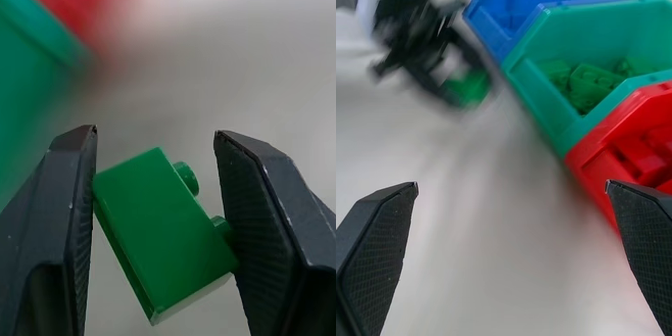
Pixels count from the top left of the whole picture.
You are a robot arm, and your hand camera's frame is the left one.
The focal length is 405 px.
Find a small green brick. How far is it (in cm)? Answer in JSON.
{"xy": [163, 234], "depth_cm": 8.6}
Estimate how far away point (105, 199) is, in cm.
9.1
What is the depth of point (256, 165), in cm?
7.9
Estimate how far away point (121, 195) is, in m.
0.092
